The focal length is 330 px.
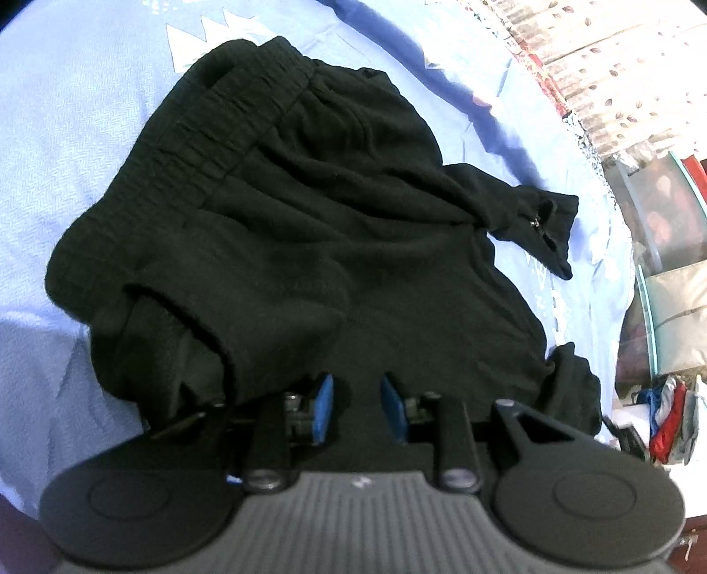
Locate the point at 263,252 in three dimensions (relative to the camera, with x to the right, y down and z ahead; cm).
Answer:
(-5.1, -2.7, 16.5)

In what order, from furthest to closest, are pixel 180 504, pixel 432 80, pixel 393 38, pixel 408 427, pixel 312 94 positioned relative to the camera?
pixel 432 80 > pixel 393 38 > pixel 312 94 > pixel 408 427 > pixel 180 504

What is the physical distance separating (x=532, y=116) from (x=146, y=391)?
1.983 feet

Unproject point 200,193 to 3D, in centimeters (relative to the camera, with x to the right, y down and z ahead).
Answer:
(-8.2, -5.6, 14.6)

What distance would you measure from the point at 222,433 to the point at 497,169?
49.7cm

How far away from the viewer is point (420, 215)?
23.9 cm

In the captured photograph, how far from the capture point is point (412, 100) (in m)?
0.337

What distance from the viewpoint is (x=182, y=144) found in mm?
137

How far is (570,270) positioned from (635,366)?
1.496 feet

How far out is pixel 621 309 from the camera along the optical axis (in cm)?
67.4

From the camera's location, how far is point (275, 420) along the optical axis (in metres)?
0.082

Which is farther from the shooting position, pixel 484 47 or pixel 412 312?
pixel 484 47

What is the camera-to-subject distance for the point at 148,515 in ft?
0.136

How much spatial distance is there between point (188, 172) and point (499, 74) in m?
0.490

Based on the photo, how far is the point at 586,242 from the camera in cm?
58.7

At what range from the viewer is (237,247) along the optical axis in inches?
6.07

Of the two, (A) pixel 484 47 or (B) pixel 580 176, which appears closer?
(A) pixel 484 47

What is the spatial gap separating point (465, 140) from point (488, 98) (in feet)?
0.283

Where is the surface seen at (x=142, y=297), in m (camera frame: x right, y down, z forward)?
(-0.084, -0.003, 0.106)

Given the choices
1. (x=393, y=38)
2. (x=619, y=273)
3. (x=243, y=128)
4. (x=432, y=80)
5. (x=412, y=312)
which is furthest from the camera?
(x=619, y=273)

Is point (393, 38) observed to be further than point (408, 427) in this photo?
Yes

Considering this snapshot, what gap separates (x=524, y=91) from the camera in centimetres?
41.8

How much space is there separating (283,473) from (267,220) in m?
0.136
